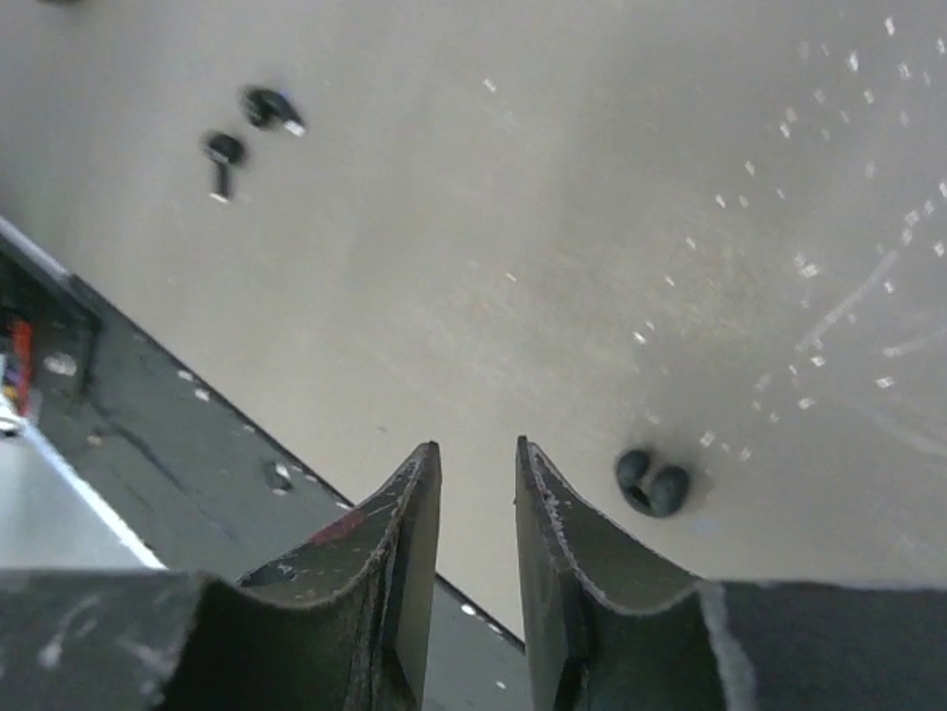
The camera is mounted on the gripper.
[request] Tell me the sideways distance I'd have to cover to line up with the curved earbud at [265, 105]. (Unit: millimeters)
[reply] left: 100
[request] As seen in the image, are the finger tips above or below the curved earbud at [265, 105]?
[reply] below
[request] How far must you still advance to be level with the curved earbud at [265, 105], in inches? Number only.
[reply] 7.7
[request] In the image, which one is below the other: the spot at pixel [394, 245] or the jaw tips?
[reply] the jaw tips
